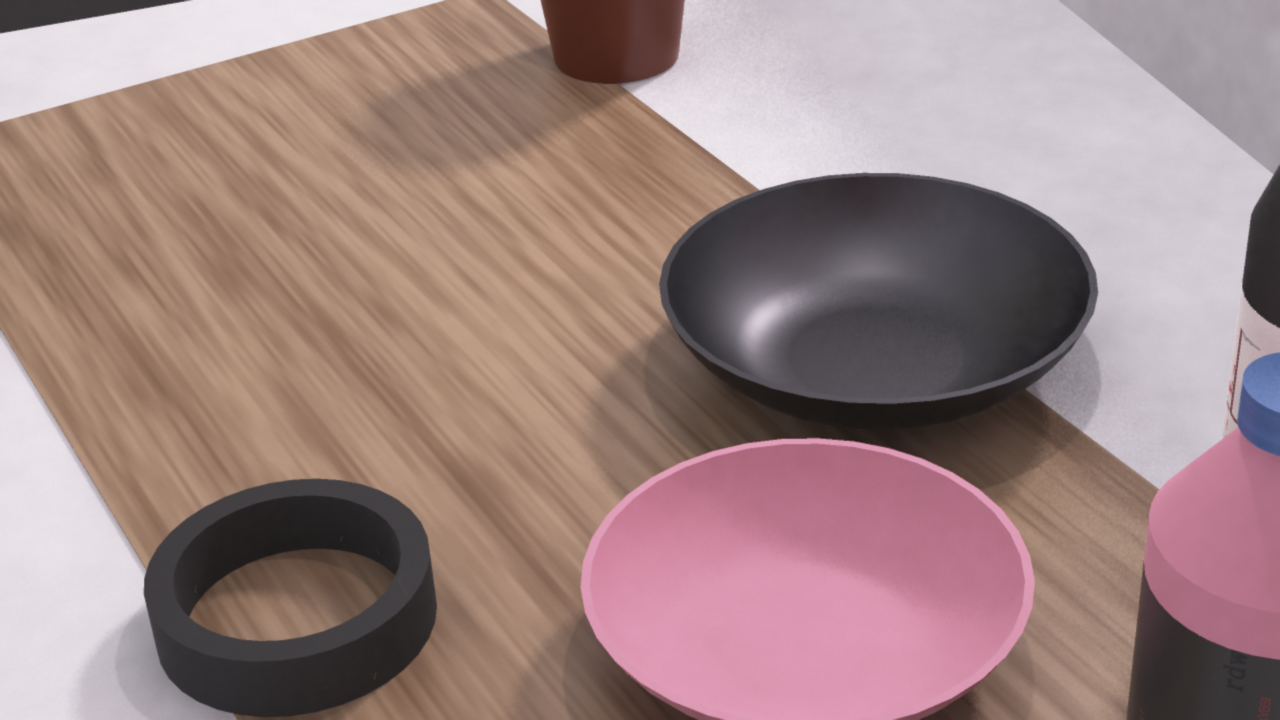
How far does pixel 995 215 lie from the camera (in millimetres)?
854

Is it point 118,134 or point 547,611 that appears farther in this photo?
point 118,134

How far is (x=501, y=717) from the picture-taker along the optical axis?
26.41 inches

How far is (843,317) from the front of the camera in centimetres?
84.8

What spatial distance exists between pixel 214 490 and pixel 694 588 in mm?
192

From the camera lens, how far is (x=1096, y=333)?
839 mm

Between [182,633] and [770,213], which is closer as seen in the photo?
[182,633]

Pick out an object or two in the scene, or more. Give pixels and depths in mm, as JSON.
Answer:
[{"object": "bowl", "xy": [807, 584], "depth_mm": 711}]

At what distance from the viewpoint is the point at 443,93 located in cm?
104.3

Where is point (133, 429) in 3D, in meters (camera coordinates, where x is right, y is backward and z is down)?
(-0.197, -0.814, 0.027)

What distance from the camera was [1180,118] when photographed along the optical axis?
98.6cm

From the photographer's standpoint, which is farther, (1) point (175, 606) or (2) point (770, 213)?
(2) point (770, 213)

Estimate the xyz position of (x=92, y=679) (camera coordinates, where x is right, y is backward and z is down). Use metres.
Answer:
(-0.182, -0.698, 0.106)

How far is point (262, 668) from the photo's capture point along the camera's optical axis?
0.664 m

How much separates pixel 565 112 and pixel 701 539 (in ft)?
1.160

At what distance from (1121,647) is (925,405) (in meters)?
0.111

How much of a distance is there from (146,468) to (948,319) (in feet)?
1.049

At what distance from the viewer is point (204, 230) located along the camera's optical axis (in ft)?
3.086
